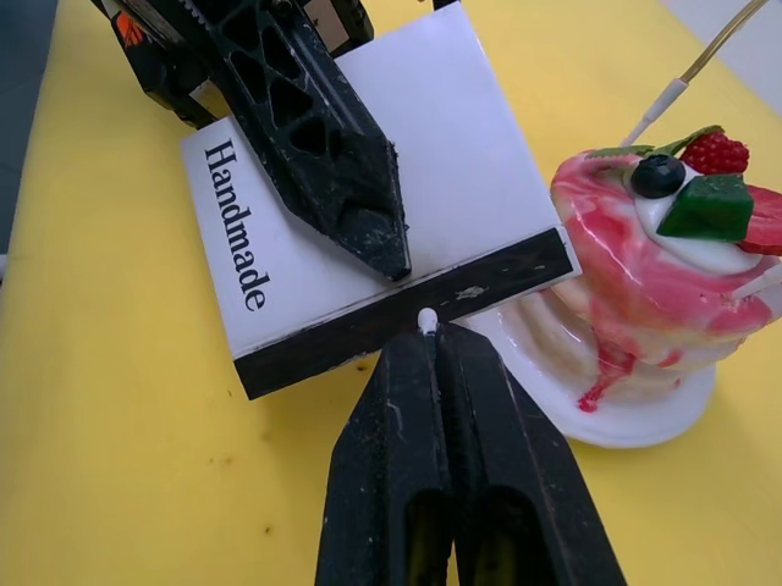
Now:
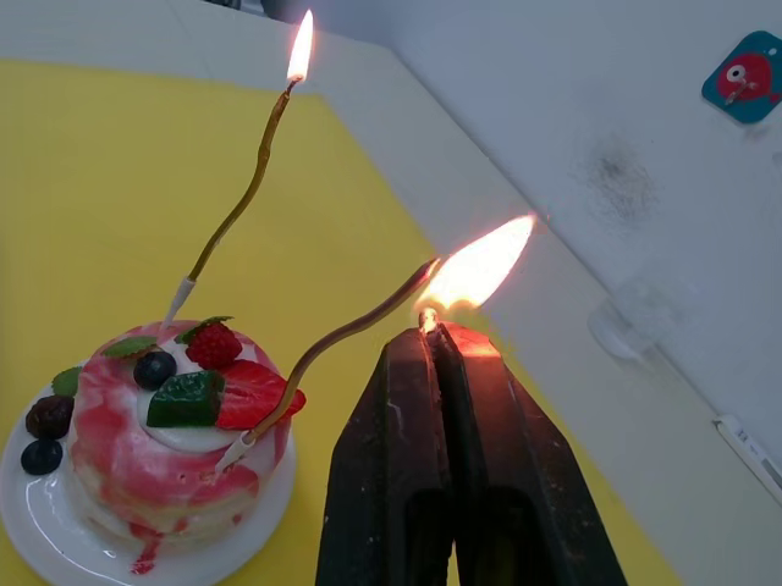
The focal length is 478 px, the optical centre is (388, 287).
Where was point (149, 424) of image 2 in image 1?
[661, 232]
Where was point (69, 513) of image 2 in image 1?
[514, 336]
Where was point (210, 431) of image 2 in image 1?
[731, 251]
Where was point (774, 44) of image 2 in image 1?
out of view
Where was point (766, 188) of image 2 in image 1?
out of view
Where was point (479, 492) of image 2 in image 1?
on the gripper
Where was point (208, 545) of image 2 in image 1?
[653, 399]
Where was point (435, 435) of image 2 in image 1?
on the gripper
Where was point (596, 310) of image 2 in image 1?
out of view
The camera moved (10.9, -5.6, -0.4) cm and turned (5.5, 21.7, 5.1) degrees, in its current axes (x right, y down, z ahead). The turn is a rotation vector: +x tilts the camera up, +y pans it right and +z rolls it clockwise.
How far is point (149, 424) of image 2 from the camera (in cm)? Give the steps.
In image 1: (661, 232)
Lens distortion: small
With the camera's turn undone = (661, 232) rotated by (-5.5, -21.7, -5.1) degrees = (451, 269)
Shift in x = 451 - 149 = 302 px
Pixels from centre = 451 - 388 = 63 px
Depth = (focal length × move right - pixels from centre × move ahead) / shift = (478 × 10.9 - 63 × (-0.4)) / 302 = (5210.2 - (-25.2)) / 302 = 5235.4 / 302 = 17.3 cm
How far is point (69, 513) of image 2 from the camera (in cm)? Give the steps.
In image 1: (514, 336)
Lens distortion: small
With the camera's turn undone = (514, 336) rotated by (-5.5, -21.7, -5.1) degrees = (336, 378)
Shift in x = 336 - 69 = 267 px
Pixels from centre = 336 - 388 = -52 px
Depth = (focal length × move right - pixels from centre × move ahead) / shift = (478 × 10.9 - (-52) × (-0.4)) / 267 = (5210.2 - 20.8) / 267 = 5189.4 / 267 = 19.4 cm
